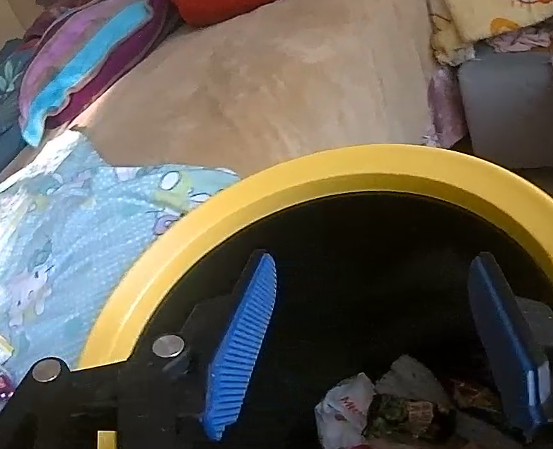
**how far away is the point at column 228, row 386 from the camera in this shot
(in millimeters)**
82 millimeters.

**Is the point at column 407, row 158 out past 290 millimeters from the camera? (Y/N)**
N.

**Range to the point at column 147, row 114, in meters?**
0.565 meters.

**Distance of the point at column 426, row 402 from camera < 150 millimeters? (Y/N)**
N.

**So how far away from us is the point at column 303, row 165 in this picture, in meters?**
0.264 meters.

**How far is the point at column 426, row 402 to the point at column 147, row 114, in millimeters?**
483 millimeters.

